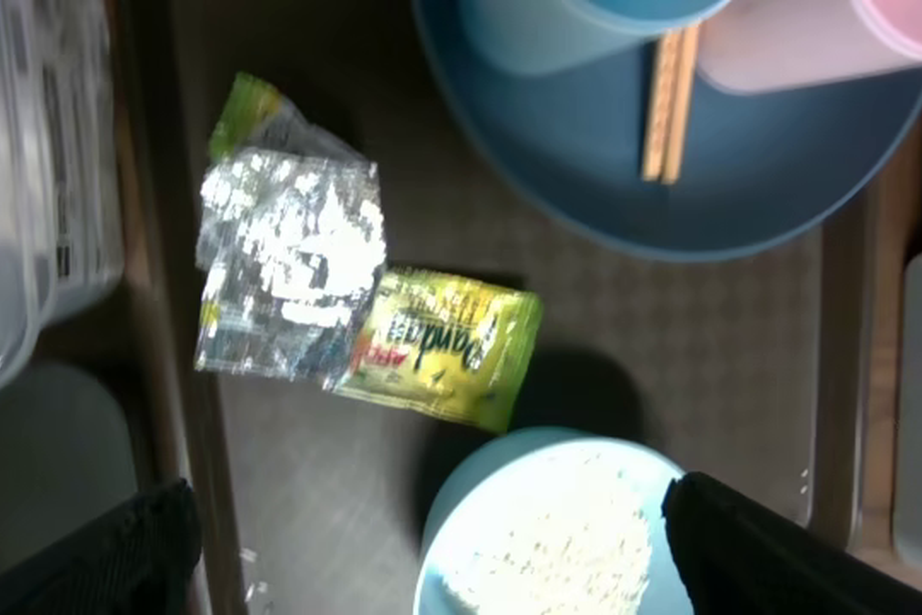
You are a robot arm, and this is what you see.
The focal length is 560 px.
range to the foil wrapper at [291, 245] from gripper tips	12.2 cm
